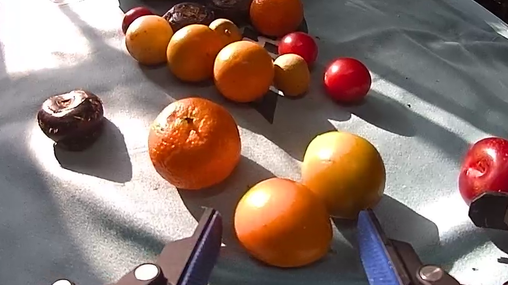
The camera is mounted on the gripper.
Question: If this picture were rotated 180 degrees, would the dark brown fruit at (70, 117) end up to the right or left of the small orange at (282, 221)?
Answer: right

Question: In a mirrored, selfie-style preview of this shot, which way from the yellow-orange fruit at (344, 172) is the dark brown fruit at (70, 117): left or right?
Answer: right

Question: If you crop this photo from the bottom edge upward, is the yellow-orange fruit at (344, 172) the last of the two to be cut away, compared with the small orange at (282, 221)?
Answer: yes

